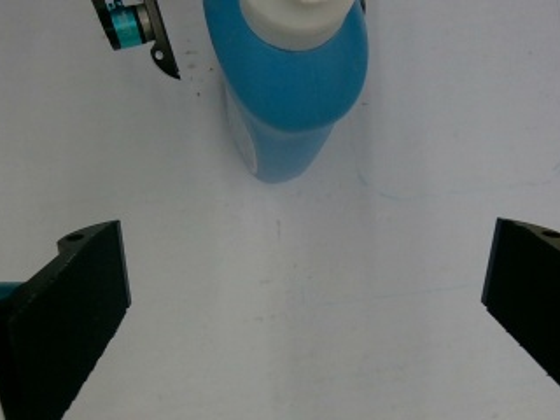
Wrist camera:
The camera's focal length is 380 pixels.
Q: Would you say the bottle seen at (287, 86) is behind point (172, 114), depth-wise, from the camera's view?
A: no
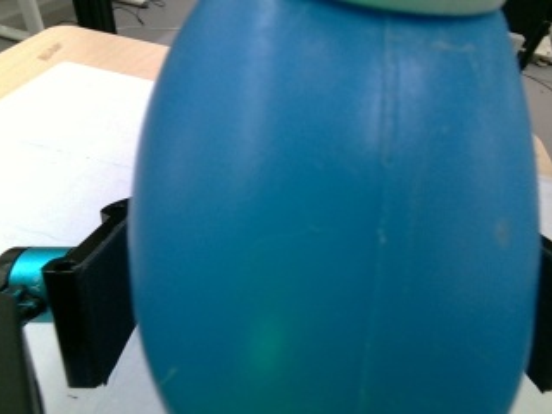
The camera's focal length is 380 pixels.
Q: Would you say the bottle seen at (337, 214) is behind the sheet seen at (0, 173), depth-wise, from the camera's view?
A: no
